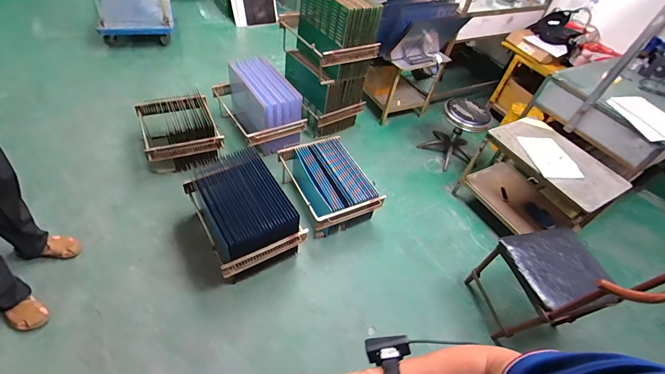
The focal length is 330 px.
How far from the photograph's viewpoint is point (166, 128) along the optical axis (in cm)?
205.7

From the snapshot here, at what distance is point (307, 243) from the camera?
1.74 meters

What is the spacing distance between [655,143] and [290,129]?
5.773ft

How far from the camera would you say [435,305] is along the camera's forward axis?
61.50 inches

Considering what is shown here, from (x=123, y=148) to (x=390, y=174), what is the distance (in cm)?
172.6

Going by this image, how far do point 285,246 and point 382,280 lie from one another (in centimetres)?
51.4

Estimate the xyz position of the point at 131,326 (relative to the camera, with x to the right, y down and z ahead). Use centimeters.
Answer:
(-84.1, 58.6, 138.6)

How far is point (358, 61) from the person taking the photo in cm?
207.6

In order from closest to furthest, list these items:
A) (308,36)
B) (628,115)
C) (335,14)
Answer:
(628,115) → (335,14) → (308,36)

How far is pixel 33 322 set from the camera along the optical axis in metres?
1.32

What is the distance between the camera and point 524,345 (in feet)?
5.02

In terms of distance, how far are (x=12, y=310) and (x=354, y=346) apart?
138.7 centimetres

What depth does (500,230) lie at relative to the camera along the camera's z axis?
1817 mm

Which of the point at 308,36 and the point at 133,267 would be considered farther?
the point at 308,36

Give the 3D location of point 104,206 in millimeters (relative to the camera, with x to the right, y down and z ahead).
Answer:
(-1204, 105, 1746)

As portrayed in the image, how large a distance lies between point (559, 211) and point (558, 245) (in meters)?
0.51

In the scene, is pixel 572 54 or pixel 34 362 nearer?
pixel 34 362

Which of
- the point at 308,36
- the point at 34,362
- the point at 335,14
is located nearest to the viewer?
the point at 34,362

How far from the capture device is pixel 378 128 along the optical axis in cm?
249.0

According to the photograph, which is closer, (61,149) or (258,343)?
(258,343)

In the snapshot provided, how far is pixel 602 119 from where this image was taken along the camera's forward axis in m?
1.47

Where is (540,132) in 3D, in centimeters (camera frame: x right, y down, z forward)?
(105.0, -27.8, 167.1)

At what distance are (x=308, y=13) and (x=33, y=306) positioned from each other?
2075 mm
